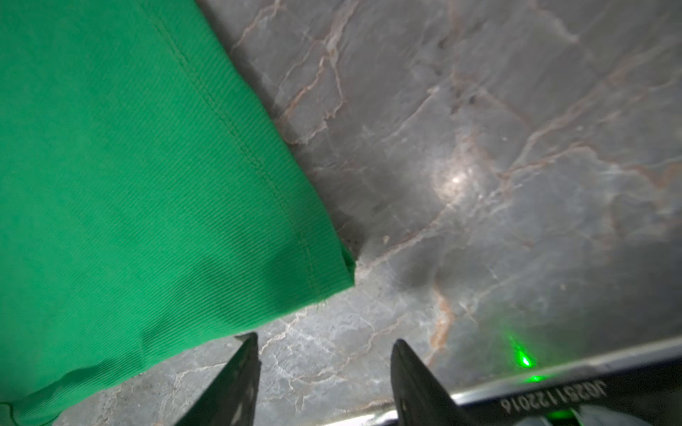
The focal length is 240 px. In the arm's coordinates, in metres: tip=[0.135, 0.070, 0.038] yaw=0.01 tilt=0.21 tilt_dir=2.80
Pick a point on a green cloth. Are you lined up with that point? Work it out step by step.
Green cloth: pixel (169, 238)
Going straight down, the gripper lands at: (338, 290)
Error right in the picture ≈ -0.088 m
Error up in the picture ≈ 0.023 m
Picture right, in the arm's axes = (cos(yaw), sin(yaw)) = (cos(0.01), sin(0.01)) = (1.000, 0.010)
Picture up, in the arm's axes = (-sin(yaw), cos(yaw)) = (-0.010, 1.000)
Move = error right × picture right + error up × picture up = -0.088 × (1.000, 0.010) + 0.023 × (-0.010, 1.000) = (-0.088, 0.022) m
Goal = tip + move = (0.135, 0.070) + (-0.088, 0.022) = (0.047, 0.092) m
Distance to move = √((-0.088)² + 0.022²) = 0.091 m
Lined up (within 0.02 m)? 0.091 ≥ 0.02, so no
